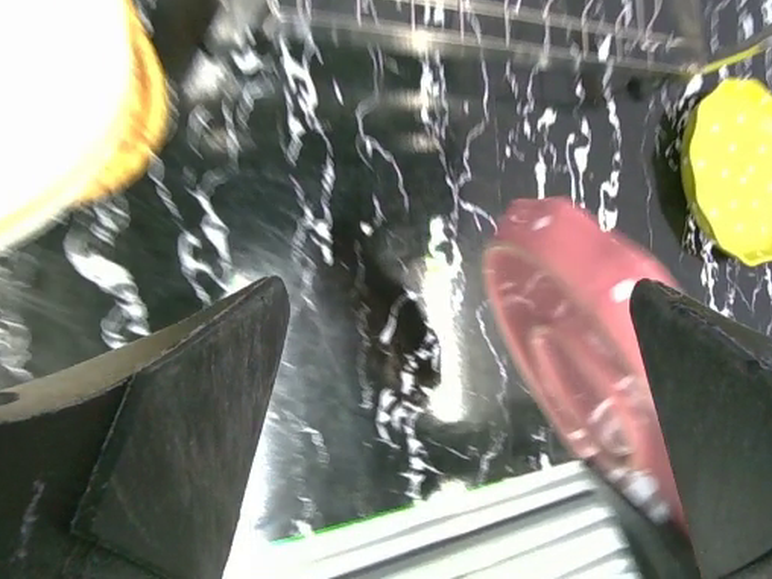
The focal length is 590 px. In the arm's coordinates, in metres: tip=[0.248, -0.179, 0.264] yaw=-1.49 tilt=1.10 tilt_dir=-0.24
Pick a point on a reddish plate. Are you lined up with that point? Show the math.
Reddish plate: at (563, 275)
Going straight down, the gripper lands at: (245, 297)
Offset right in the image: about 0.078 m
Offset up in the image: about 0.009 m
Image right, in the arm's axes = (cos(yaw), sin(yaw)) = (cos(-1.49), sin(-1.49)) = (0.081, -0.997)
Image up, in the arm's axes = (-sin(yaw), cos(yaw)) = (0.997, 0.081)
Move = offset right * image right + offset up * image up = 0.078 * (0.081, -0.997) + 0.009 * (0.997, 0.081) = (0.015, -0.077) m
New position = tip + move = (0.248, -0.179) + (0.015, -0.077) = (0.263, -0.256) m
Length of the move = sqrt(0.015^2 + (-0.077)^2) = 0.078 m
Lined up (within 0.02 m)? 0.078 >= 0.02, so no
